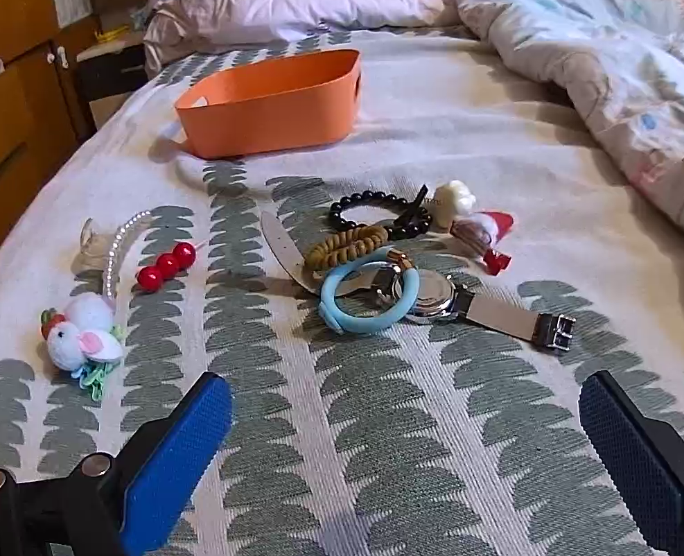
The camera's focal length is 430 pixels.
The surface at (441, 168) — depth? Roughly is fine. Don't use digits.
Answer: fourteen inches
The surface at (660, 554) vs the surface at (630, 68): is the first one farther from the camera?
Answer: no
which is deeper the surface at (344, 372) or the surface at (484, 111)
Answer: the surface at (484, 111)
